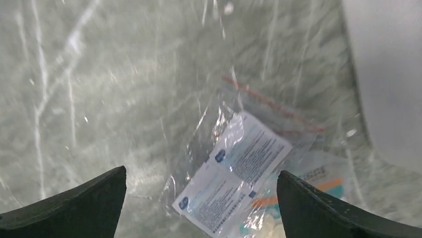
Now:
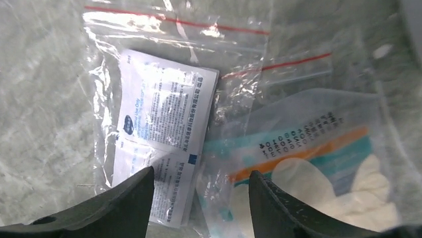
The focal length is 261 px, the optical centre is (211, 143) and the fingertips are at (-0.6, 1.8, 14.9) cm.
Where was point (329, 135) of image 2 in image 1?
[320, 181]
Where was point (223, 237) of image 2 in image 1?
out of view
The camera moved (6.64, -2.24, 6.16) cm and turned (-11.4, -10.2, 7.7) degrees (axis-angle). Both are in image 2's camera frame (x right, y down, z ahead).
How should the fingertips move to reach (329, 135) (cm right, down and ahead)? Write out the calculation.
Same point in image 1: (320, 181)
Lens distortion: small
Corrected for the turn = (320, 181) rotated by (11.4, 10.2, -7.7) degrees = (380, 110)
Parallax in x = 380 - 329 = 51 px
Pixels from centre = 380 - 211 = 169 px
Depth = (focal length * move right - pixels from centre * move ahead) / parallax = (261 * 6.64 - 169 * 6.16) / 51 = (1733.04 - 1041.04) / 51 = 692 / 51 = 13.6 cm
Right of the camera = (x - centre x) * depth / focal length = (329 - 211) * 13.6 / 261 = 6.1 cm
Down from the camera = (y - centre y) * depth / focal length = (135 - 143) * 13.6 / 261 = -0.4 cm
From the fingertips = (right, down, depth) - fingertips = (6.1, -0.4, 13.6) - (-0.6, 1.8, 14.9) = (6.7, -2.2, -1.3) cm
Between the fingers? no
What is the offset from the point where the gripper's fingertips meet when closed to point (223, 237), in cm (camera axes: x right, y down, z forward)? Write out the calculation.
Same point in image 1: out of view, so can't triangulate
Depth ~ 17.6 cm
Right of the camera = (x - centre x) * depth / focal length = (223 - 211) * 17.6 / 261 = 0.8 cm
Down from the camera = (y - centre y) * depth / focal length = (237 - 143) * 17.6 / 261 = 6.3 cm
From the fingertips = (right, down, depth) - fingertips = (0.8, 6.3, 17.6) - (-0.6, 1.8, 14.9) = (1.4, 4.5, 2.7) cm
Between the fingers? no
